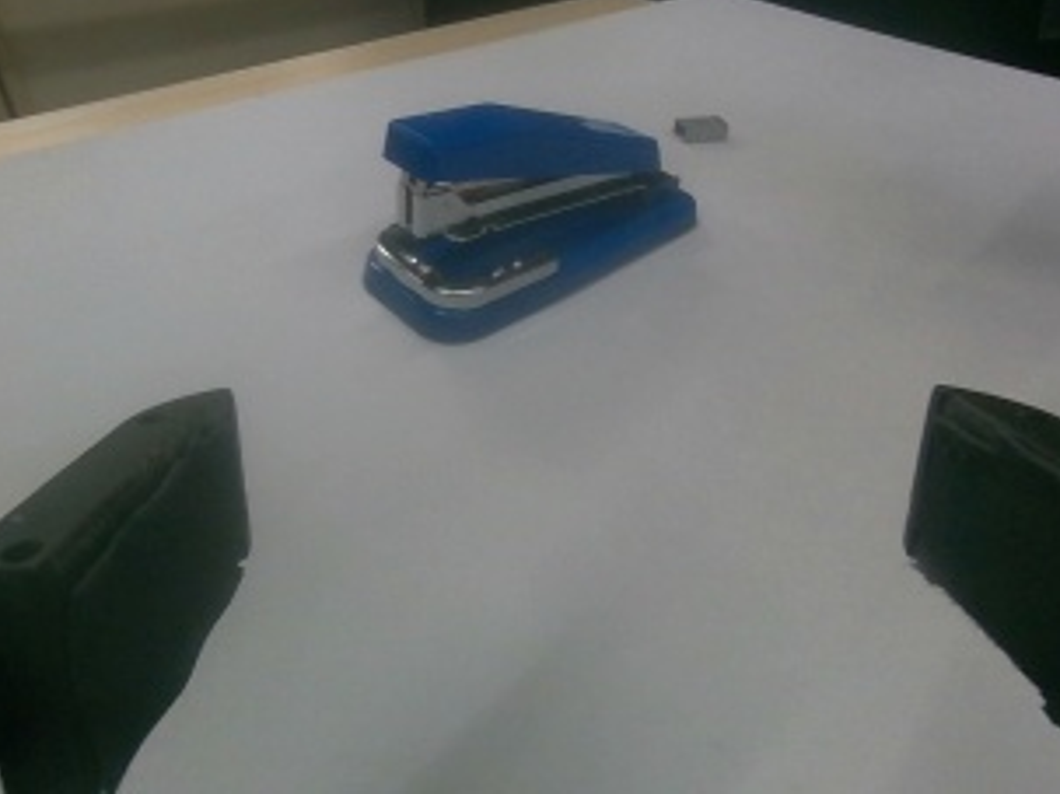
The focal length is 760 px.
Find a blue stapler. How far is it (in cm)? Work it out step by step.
Position in the image: (540, 197)
Edges: (364, 268), (628, 130)
Size in pixels = √((628 − 364)² + (268 − 130)²) = 298 px
Actual size ≈ 10.8 cm
Distance = focal length × actual size ÷ size in pixels = 760 × 10.8 ÷ 298 = 27.5 cm
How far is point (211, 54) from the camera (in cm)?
147.2
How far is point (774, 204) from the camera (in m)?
0.329
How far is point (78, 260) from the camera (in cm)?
27.7
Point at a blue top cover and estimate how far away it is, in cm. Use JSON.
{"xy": [488, 138], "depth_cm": 23.4}
